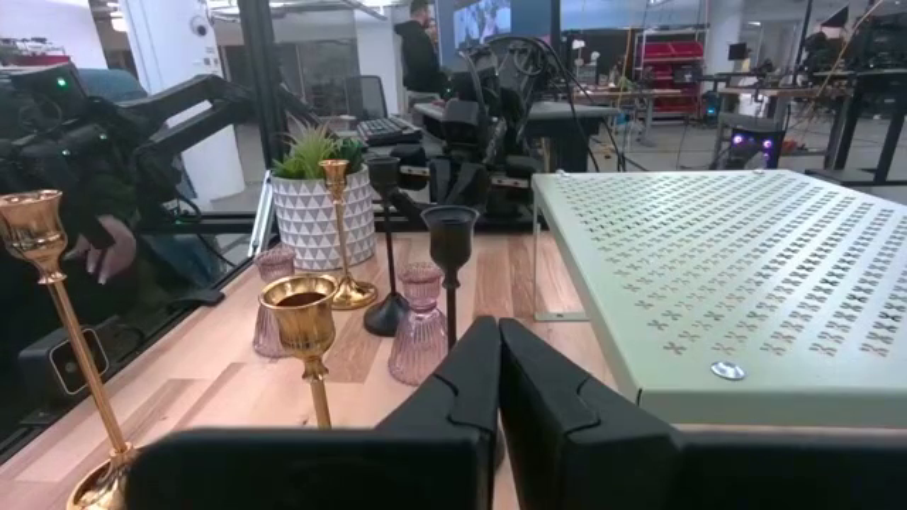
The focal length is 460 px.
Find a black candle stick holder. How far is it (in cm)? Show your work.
Pixel: (386, 313)
Edges: (386, 336), (389, 158)
Size in the image = √((389 − 386)² + (336 − 158)²) = 178 px
Real size ≈ 17.5 cm
Distance = focal length × real size ÷ size in the image = 460 × 17.5 ÷ 178 = 45.2 cm
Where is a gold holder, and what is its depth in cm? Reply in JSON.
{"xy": [33, 233], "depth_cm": 22.1}
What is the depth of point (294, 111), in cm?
71.0
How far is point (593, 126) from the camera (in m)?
1.241
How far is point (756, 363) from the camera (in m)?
0.144
